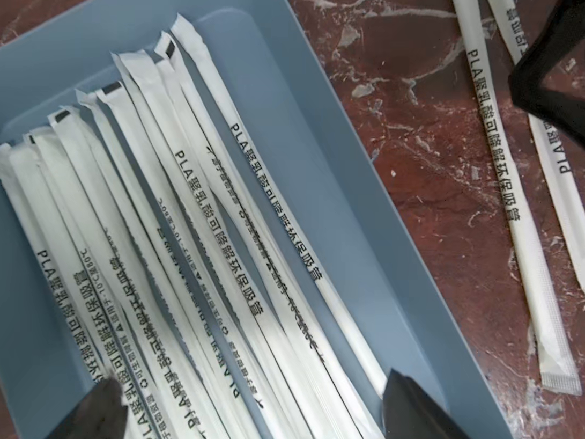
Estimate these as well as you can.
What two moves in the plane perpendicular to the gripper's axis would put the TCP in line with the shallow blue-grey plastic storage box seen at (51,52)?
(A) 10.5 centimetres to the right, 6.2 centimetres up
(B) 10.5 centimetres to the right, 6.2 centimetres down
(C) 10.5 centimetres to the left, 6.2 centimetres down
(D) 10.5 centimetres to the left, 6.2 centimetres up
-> D
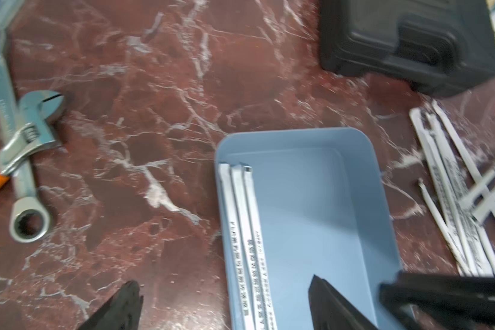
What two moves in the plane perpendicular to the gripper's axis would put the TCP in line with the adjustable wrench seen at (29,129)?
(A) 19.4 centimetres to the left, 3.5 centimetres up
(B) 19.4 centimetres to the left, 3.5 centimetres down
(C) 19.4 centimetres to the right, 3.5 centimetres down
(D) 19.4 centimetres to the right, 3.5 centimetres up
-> A
